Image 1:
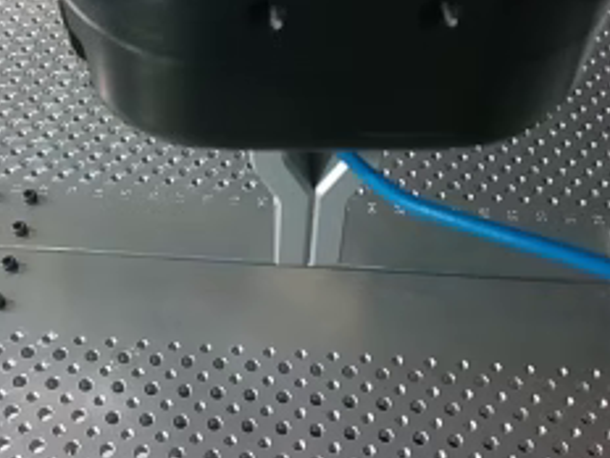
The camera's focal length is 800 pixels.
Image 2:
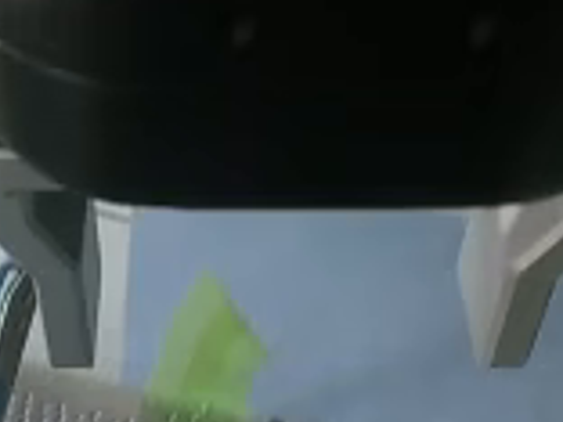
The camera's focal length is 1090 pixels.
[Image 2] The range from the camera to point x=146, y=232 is 1042mm.
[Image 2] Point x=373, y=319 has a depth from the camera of 990mm.
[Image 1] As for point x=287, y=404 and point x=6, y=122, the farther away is point x=6, y=122.
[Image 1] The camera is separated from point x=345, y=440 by 468mm.
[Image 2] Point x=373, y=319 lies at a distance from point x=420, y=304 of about 63mm.
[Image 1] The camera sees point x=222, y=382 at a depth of 484mm.
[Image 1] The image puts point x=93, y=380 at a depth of 478mm.
